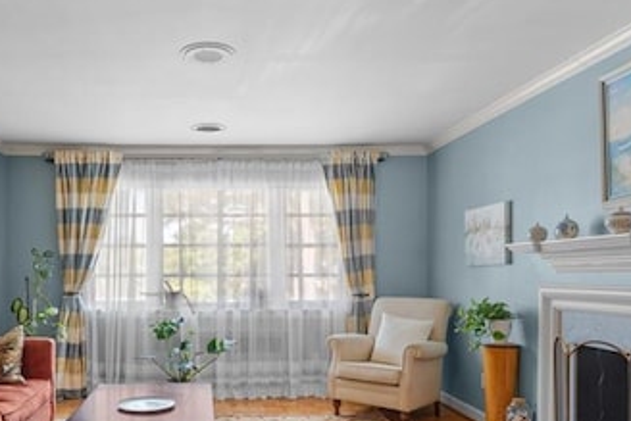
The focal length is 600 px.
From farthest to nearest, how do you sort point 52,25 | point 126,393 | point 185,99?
point 185,99 > point 126,393 > point 52,25

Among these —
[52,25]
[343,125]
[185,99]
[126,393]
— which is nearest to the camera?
[52,25]

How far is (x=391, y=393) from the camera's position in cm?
470

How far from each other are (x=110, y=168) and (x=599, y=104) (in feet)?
13.0

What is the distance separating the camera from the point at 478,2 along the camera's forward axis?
3.05m

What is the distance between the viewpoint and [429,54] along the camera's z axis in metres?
3.72

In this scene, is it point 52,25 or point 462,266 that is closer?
point 52,25

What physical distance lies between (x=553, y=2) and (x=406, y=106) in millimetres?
1770

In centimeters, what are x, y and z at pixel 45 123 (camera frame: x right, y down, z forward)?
(-227, -73, 483)

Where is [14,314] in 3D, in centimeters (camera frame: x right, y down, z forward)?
(-288, 98, 529)

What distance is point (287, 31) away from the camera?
127 inches

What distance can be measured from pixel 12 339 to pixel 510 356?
11.3ft

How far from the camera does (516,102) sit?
4.68 metres

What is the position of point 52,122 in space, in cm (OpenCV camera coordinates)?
(-218, -74, 477)

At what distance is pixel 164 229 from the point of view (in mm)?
5728

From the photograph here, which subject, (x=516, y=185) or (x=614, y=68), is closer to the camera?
(x=614, y=68)

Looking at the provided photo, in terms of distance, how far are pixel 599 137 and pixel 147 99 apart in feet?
9.32

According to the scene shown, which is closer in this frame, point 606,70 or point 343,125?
point 606,70

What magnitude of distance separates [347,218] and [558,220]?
2.22 meters

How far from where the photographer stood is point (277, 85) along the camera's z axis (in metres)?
4.10

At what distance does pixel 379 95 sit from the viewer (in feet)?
14.7

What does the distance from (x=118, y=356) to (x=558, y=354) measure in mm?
3766

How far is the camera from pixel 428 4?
9.94 ft
